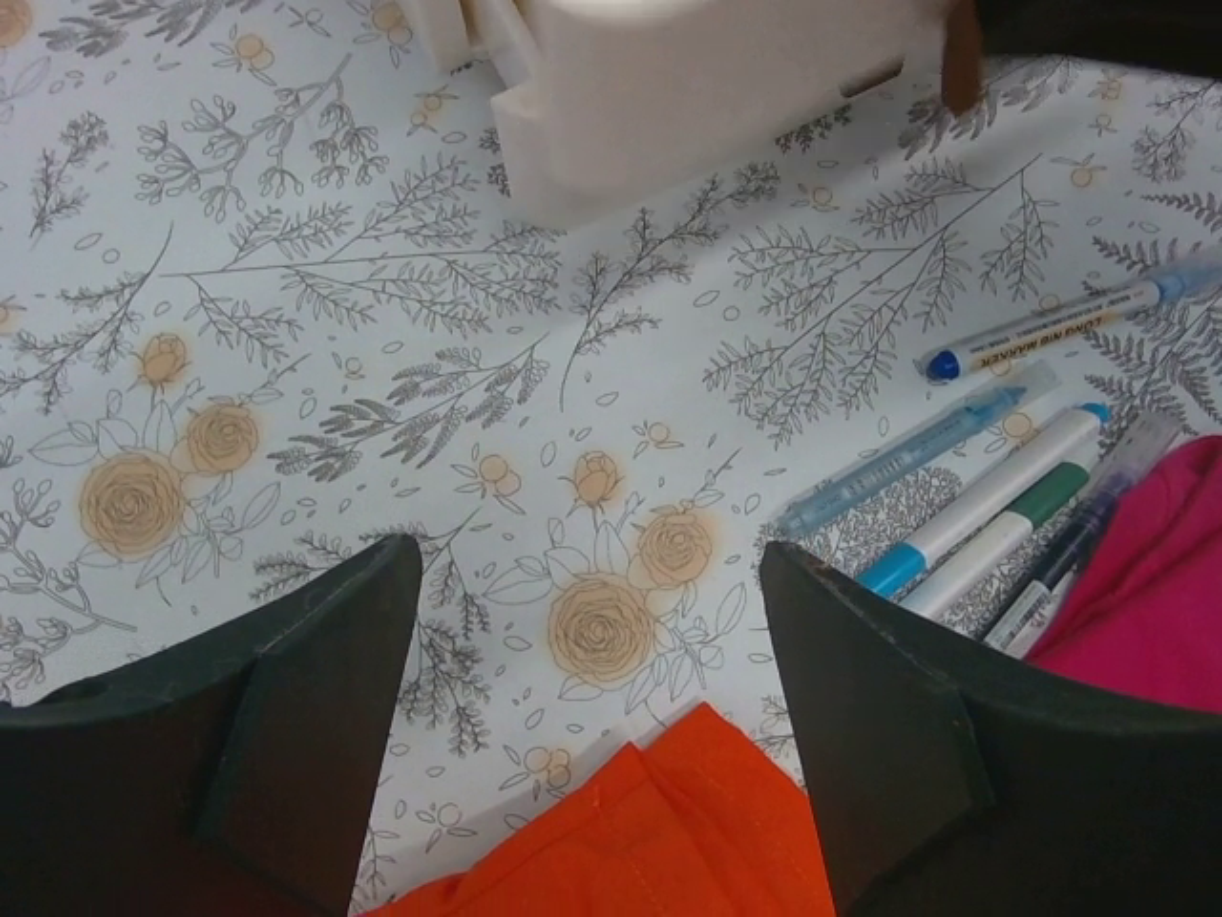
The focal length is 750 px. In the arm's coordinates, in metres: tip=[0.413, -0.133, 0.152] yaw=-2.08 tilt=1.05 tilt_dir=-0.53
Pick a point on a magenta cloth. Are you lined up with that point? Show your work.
Magenta cloth: at (1135, 631)
Going straight down, the gripper lands at: (582, 574)
Error right in the picture: about 0.193 m
Error up in the picture: about -0.020 m
Picture right, in the arm's axes = (cos(yaw), sin(yaw)) = (cos(-2.08), sin(-2.08)) = (-0.487, -0.873)
Picture up, in the arm's axes = (-sin(yaw), cos(yaw)) = (0.873, -0.487)
Move = error right * picture right + error up * picture up = 0.193 * (-0.487, -0.873) + (-0.020) * (0.873, -0.487) = (-0.111, -0.159) m
Goal = tip + move = (0.413, -0.133) + (-0.111, -0.159) = (0.302, -0.292) m
Length of the move = sqrt((-0.111)^2 + (-0.159)^2) = 0.194 m
Lined up (within 0.02 m)? 0.194 >= 0.02, so no
